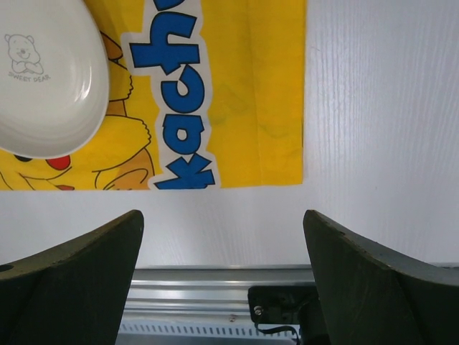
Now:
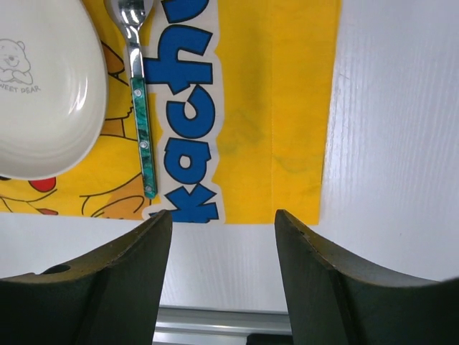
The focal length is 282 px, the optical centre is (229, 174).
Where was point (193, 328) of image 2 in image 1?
[200, 285]
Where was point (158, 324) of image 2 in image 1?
[169, 283]
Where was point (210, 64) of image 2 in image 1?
[196, 45]
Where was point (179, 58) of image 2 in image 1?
[169, 42]
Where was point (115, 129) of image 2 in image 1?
[118, 110]
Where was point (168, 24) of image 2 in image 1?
[157, 11]
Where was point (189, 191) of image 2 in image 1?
[187, 161]
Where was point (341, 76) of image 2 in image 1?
[313, 48]
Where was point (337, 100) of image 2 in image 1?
[310, 71]
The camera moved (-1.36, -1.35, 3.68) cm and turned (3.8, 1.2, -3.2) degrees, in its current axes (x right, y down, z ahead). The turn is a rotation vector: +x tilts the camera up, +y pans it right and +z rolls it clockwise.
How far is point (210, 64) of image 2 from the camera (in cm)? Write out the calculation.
Same point in image 1: (196, 45)
Lens distortion: small
Corrected for the turn = (196, 45) rotated by (-3.8, -1.2, 3.2) degrees = (198, 65)
Disparity in x = 198 - 210 = -12 px
Pixels from centre = 198 - 229 = -31 px
Depth = (focal length × move right - pixels from centre × move ahead) / disparity = (282 × (-1.36) - (-31) × 3.68) / (-12) = (-383.52 - (-114.08)) / (-12) = -269.44 / (-12) = 22.5 cm
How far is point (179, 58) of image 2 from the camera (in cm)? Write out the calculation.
Same point in image 1: (169, 42)
Lens distortion: small
Corrected for the turn = (169, 42) rotated by (-3.8, -1.2, 3.2) degrees = (171, 60)
Disparity in x = 171 - 179 = -8 px, too small to triangulate
Estimated depth ≈ 22.8 cm
